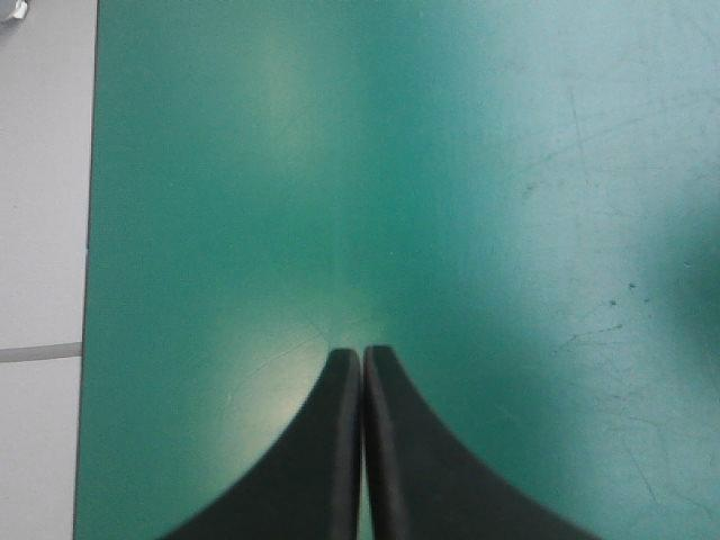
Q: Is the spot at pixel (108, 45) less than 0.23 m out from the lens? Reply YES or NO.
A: NO
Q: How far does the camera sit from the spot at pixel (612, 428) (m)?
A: 0.299
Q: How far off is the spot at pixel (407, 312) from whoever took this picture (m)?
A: 0.338
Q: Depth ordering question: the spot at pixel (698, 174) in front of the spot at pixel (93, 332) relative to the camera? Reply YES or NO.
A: YES
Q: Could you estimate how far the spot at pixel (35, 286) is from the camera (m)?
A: 0.415
